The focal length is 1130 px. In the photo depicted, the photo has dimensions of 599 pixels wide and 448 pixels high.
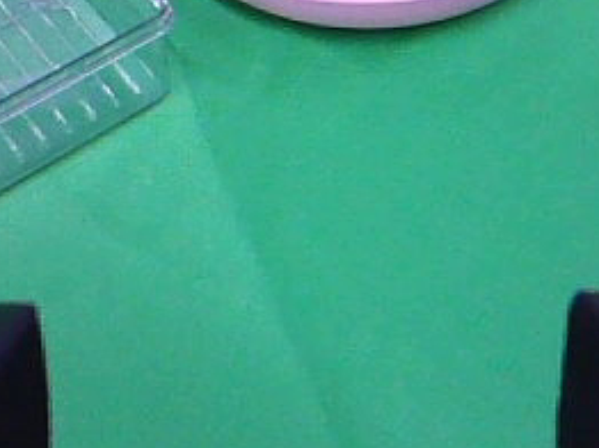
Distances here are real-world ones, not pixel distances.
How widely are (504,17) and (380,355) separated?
0.553 feet

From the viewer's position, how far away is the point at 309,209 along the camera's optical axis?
1.403 feet

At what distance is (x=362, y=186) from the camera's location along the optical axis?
432mm

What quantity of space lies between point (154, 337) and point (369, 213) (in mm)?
91

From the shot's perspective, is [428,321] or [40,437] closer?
[40,437]

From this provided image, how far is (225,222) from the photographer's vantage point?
425mm

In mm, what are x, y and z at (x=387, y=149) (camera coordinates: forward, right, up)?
(442, 35, 29)

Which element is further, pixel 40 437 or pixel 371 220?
pixel 371 220

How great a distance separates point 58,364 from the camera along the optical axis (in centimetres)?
39.6

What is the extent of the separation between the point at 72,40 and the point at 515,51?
18.9 cm

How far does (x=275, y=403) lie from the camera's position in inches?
15.18

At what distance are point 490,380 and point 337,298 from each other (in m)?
0.059

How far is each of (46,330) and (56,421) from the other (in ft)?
0.113

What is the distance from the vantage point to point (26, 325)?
4.42 inches

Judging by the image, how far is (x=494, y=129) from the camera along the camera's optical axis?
44.5 centimetres

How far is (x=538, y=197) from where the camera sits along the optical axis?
0.427 m

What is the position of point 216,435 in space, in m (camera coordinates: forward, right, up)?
(0.381, -0.027, -0.068)

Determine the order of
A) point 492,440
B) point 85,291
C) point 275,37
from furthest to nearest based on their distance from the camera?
point 275,37, point 85,291, point 492,440

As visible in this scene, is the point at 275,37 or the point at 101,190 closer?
the point at 101,190

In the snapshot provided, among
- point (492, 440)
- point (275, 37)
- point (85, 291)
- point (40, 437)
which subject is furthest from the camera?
point (275, 37)

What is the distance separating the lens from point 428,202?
0.427m

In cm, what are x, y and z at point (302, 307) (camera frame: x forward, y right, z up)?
(40.5, 0.1, -2.9)

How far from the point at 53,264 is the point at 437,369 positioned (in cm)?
14.4
